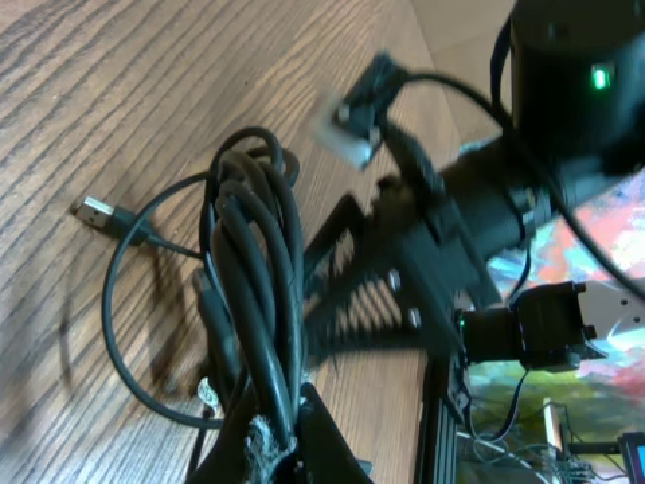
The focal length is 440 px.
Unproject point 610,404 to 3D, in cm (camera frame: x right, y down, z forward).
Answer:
(91.7, 51.8, 145.4)

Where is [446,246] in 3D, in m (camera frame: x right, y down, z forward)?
(0.057, 0.002, 0.206)

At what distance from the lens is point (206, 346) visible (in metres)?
0.228

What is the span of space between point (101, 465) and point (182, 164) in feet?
0.493

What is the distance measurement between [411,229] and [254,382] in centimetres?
13.6

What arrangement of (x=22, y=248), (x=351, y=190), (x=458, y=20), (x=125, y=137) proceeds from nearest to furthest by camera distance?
(x=22, y=248) < (x=125, y=137) < (x=351, y=190) < (x=458, y=20)

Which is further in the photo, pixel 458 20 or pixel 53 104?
pixel 458 20

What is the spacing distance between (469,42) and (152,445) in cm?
85.2

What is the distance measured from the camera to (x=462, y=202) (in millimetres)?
232

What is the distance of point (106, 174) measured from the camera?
0.194 m

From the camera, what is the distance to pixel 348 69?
47.9cm

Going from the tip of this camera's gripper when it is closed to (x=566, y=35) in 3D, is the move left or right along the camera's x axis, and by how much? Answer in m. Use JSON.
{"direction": "right", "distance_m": 0.104}

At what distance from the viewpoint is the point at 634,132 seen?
0.214 metres

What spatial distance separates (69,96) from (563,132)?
225mm

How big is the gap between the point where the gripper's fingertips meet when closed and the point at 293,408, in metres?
0.022

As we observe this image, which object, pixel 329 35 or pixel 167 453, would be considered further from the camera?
pixel 329 35

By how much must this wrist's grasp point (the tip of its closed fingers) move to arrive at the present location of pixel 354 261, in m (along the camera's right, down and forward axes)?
(0.023, -0.025, 0.117)

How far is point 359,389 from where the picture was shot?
0.365 meters

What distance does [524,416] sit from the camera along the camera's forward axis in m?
1.509

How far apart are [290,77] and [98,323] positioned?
0.854 ft

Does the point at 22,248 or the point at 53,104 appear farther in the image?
the point at 53,104

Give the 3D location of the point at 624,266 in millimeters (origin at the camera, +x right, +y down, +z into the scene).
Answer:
(717, 60, 1090)

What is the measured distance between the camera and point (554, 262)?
113.6 cm

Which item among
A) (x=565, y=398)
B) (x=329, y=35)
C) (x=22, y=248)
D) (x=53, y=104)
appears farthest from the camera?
(x=565, y=398)

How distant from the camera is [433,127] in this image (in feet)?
2.508

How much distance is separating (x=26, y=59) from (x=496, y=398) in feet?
5.579

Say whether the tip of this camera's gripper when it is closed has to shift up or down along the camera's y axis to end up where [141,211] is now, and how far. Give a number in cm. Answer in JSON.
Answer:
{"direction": "up", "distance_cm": 4.8}
